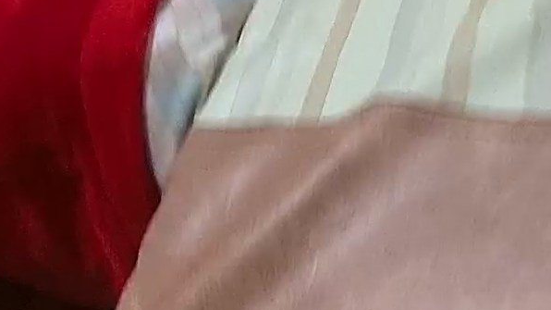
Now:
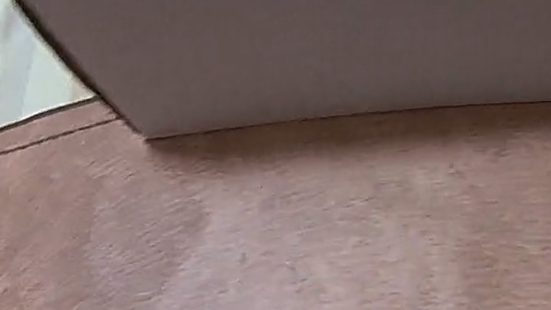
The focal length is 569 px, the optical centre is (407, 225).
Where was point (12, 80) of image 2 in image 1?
[545, 82]
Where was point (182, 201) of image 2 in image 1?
out of view
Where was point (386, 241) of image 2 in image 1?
out of view
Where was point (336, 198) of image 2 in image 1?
out of view
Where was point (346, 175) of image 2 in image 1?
out of view
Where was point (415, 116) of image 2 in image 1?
out of view
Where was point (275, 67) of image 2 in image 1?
out of view
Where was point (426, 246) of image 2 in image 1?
out of view
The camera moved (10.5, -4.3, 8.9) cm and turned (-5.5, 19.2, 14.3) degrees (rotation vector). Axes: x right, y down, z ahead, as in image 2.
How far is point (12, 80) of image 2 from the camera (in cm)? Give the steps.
Match in image 1: (545, 82)
Lens distortion: too large to triangulate
Estimated depth ≈ 17.1 cm
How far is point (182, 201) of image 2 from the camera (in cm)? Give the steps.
Match in image 1: out of view, so can't triangulate
Estimated depth ≈ 15.1 cm
